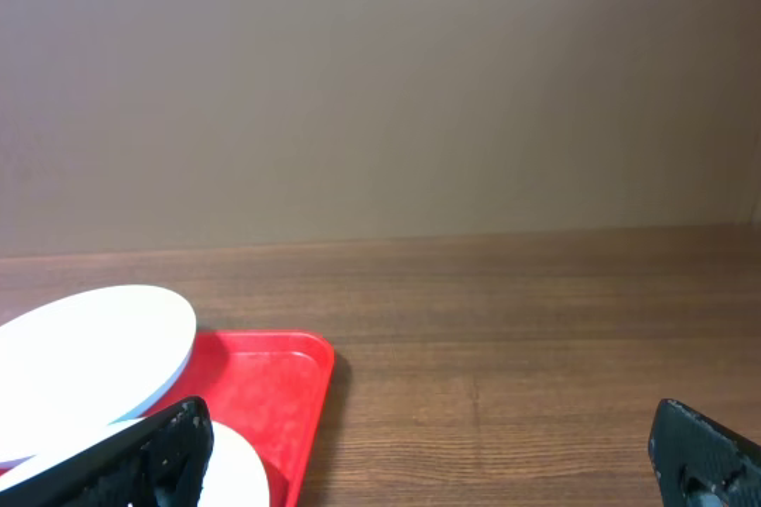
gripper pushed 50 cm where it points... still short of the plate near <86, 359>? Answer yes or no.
no
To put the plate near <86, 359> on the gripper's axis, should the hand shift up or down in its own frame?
down
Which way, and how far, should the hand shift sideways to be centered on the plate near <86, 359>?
29.4 cm to the left
